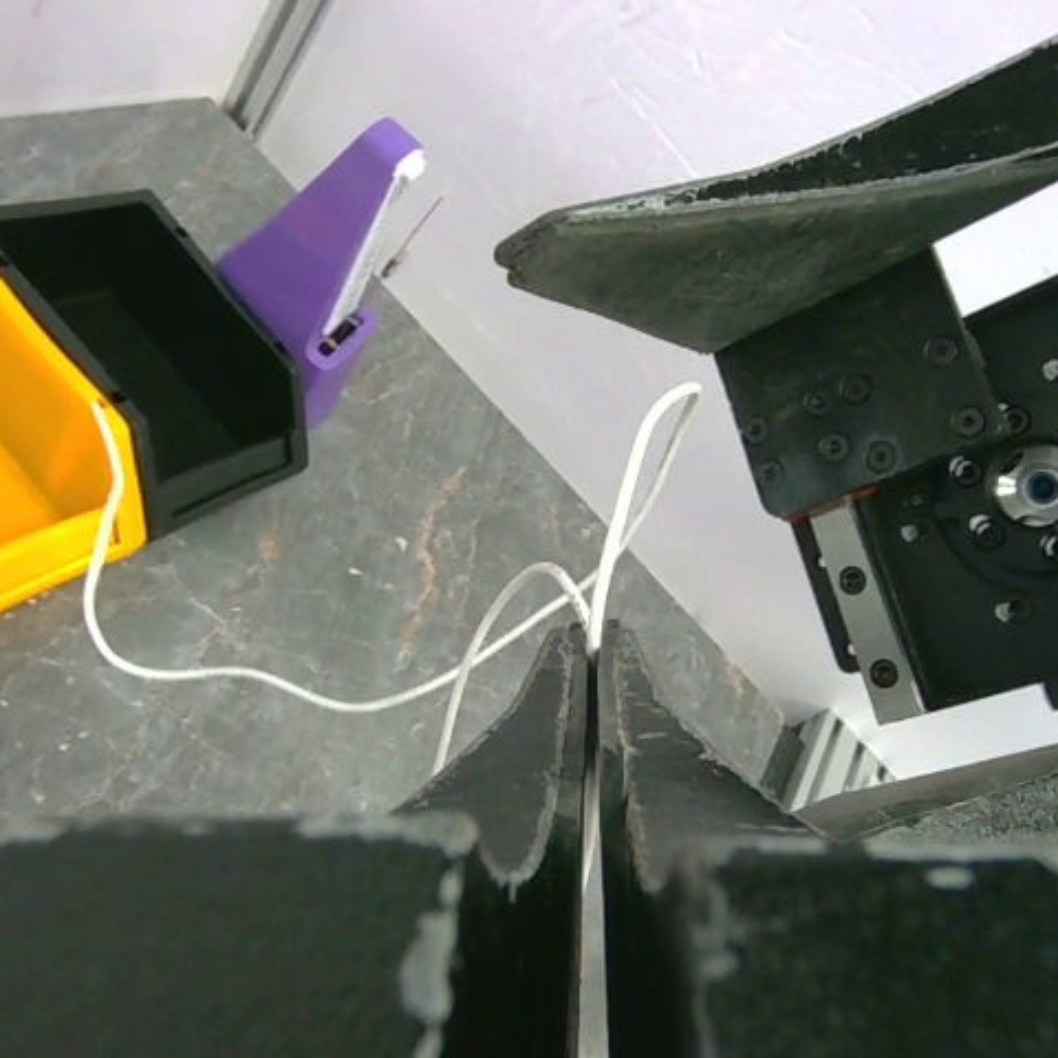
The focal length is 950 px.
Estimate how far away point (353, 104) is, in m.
0.777
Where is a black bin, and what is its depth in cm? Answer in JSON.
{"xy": [102, 265], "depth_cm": 57.1}
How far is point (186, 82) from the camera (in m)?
0.741
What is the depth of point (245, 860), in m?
0.033
